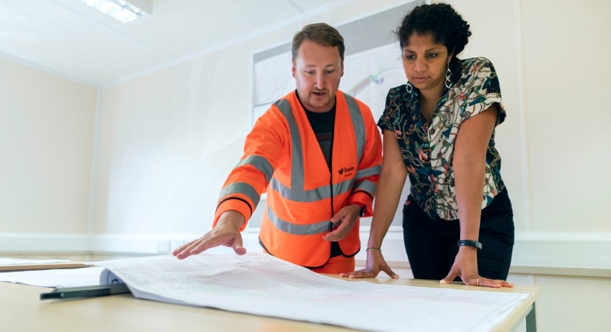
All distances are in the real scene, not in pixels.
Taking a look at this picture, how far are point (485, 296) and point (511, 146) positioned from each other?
1273mm

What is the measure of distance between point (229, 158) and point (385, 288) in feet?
6.98

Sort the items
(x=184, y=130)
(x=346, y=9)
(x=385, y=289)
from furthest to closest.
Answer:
(x=184, y=130) → (x=346, y=9) → (x=385, y=289)

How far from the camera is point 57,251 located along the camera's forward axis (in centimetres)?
346

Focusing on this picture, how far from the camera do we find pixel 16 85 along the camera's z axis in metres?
3.26

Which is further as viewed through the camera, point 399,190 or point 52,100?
point 52,100

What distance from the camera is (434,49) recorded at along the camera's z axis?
121 centimetres

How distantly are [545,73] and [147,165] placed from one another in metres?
2.74

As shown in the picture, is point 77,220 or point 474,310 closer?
point 474,310

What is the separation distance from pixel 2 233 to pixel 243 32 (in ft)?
7.40

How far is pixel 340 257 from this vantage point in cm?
141

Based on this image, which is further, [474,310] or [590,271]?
[590,271]

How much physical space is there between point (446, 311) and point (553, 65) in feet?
5.10

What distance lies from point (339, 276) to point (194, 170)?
2072 millimetres

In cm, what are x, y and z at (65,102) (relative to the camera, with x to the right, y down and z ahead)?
(-199, -53, 359)

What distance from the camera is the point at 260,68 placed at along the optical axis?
2754 millimetres

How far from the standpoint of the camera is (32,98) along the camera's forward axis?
336 centimetres

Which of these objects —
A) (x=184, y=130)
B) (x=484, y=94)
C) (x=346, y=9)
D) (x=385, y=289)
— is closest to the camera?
(x=385, y=289)

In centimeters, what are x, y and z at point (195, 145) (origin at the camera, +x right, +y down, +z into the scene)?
(-77, -14, 303)

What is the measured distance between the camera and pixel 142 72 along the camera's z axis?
3.49 meters

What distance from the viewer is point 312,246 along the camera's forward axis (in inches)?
54.1

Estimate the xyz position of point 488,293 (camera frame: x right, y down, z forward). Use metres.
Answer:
(0.31, 0.22, 0.75)

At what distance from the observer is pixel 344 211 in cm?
137
